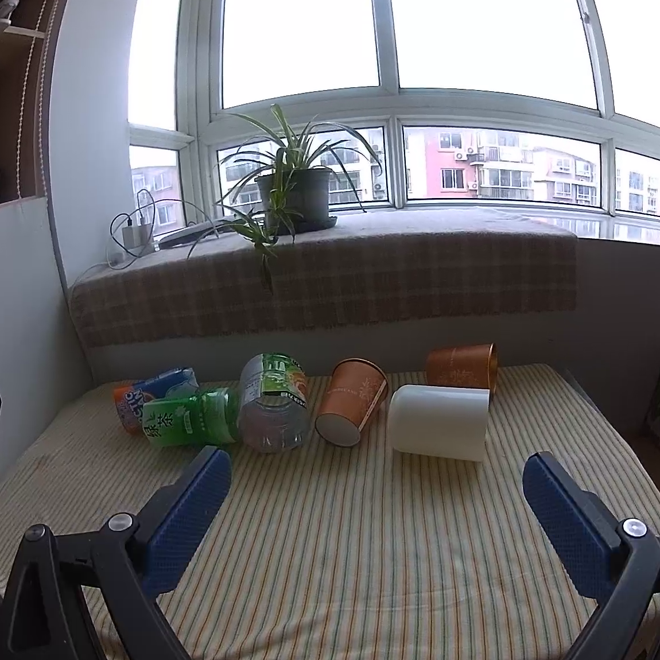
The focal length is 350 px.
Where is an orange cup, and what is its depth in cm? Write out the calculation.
Position in the image: (353, 396)
Opposite edges: (331, 443), (368, 361)
Size in the image = √((368 - 331)² + (443 - 361)²) = 90 px
True size ≈ 10.4 cm
Depth = focal length · true size / size in the image = 350 · 10.4 / 90 = 40.4 cm
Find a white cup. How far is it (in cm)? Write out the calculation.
Position in the image: (439, 422)
Opposite edges: (388, 418), (486, 425)
Size in the image = √((486 - 388)² + (425 - 418)²) = 98 px
True size ≈ 9.5 cm
Depth = focal length · true size / size in the image = 350 · 9.5 / 98 = 33.9 cm
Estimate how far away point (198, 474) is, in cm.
8.7
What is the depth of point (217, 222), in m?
0.751
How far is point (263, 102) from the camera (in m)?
1.005
